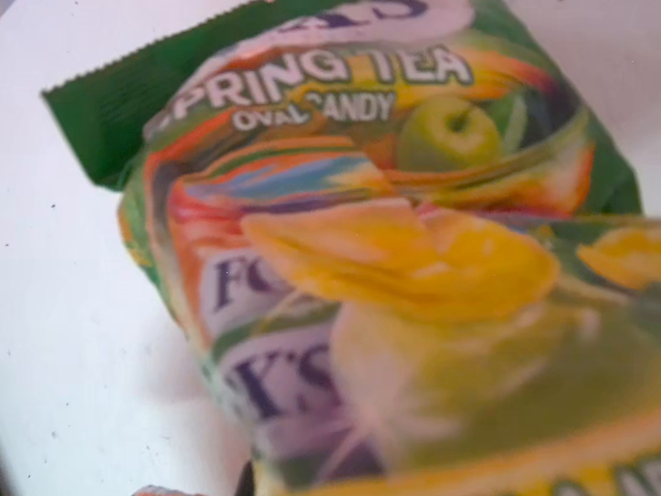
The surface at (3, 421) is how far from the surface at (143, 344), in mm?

I'd say 139mm.

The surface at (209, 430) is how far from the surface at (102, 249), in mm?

I'd say 99mm.

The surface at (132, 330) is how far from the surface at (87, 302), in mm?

I'd say 34mm.

